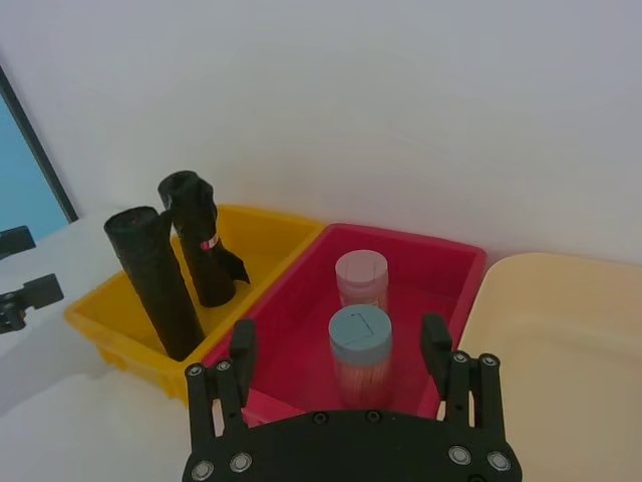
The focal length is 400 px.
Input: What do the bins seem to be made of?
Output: Plastic, by the look of it
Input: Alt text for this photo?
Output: A black gripper reaches toward a row of colourful bins holding containers and dark cylindrical objects.
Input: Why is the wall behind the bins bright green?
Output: It isn't green; the wall is a pale, whitish grey.
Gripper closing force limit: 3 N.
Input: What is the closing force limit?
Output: The gripper's closing force is limited to 3 N.
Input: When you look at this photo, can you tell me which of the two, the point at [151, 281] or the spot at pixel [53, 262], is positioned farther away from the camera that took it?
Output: The spot at pixel [53, 262]
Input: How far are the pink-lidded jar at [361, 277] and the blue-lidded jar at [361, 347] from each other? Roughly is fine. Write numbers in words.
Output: Eight centimetres
